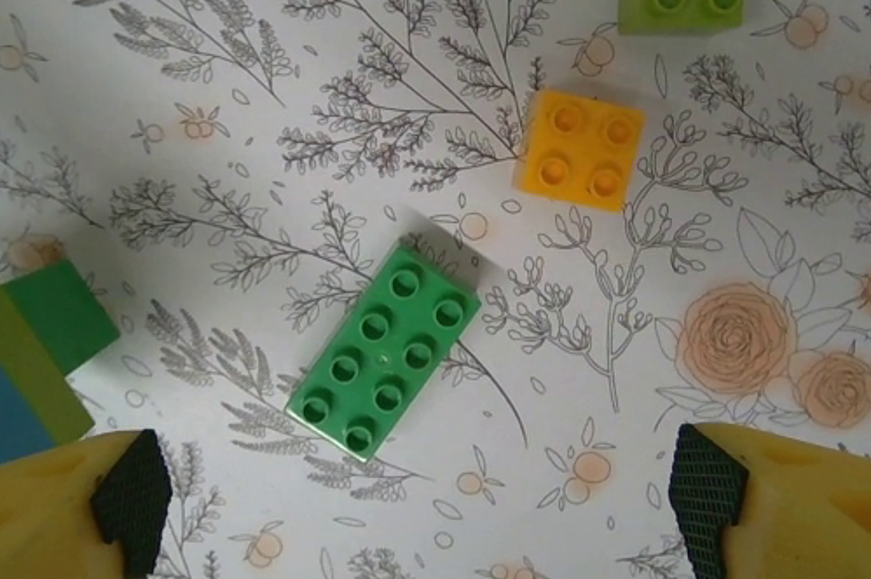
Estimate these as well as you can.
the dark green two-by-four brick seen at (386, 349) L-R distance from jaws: 0.009 metres left.
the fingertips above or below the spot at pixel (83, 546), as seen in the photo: Above.
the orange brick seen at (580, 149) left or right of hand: Right.
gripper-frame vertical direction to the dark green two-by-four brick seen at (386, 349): Down.
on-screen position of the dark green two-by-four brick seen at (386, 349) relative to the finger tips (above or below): Above.
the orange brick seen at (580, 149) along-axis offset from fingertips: 0.121 metres.
